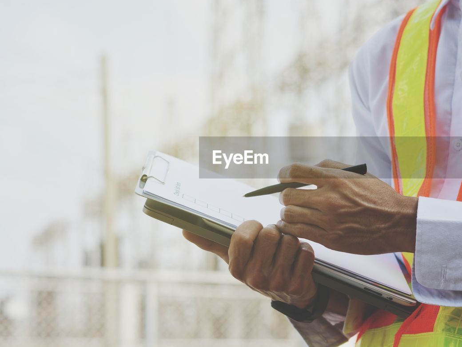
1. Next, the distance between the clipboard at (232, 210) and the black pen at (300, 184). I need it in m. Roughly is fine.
0.09 metres
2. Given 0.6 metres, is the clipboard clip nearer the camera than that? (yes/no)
no
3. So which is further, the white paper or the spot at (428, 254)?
the white paper
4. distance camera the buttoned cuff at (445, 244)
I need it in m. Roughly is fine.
0.79 metres
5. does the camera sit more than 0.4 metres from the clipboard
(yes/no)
yes
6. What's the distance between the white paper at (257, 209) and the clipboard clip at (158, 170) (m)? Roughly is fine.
0.13 metres
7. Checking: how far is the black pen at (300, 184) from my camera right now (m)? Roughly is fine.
0.83 metres
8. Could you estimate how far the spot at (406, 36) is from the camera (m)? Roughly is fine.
1.02 metres
